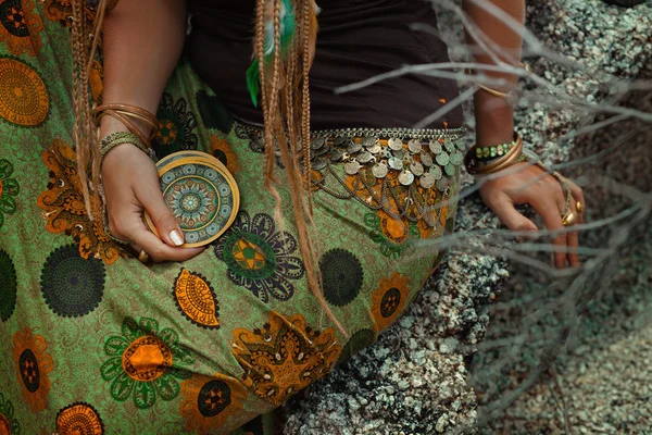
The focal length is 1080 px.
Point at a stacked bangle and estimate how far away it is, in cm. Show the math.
Position in the image: (493, 160)
Endpoints: (465, 165), (522, 147)
Size in the image = √((522 - 465)² + (165 - 147)²) = 60 px
Actual size ≈ 6.6 cm
Depth = focal length · actual size / size in the image = 1080 · 6.6 / 60 = 118.8 cm
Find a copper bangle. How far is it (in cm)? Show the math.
Position in the image: (129, 113)
Endpoints: (96, 107), (158, 122)
Size in the image = √((158 - 96)² + (122 - 107)²) = 64 px
Actual size ≈ 6.0 cm
Depth = focal length · actual size / size in the image = 1080 · 6.0 / 64 = 101.2 cm
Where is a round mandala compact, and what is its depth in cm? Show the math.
Position in the image: (198, 196)
Endpoints: (179, 151), (214, 239)
Size in the image = √((214 - 179)² + (239 - 151)²) = 95 px
Actual size ≈ 9.0 cm
Depth = focal length · actual size / size in the image = 1080 · 9.0 / 95 = 102.3 cm
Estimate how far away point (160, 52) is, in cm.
104.4
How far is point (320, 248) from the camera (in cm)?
102.5
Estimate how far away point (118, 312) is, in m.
0.977
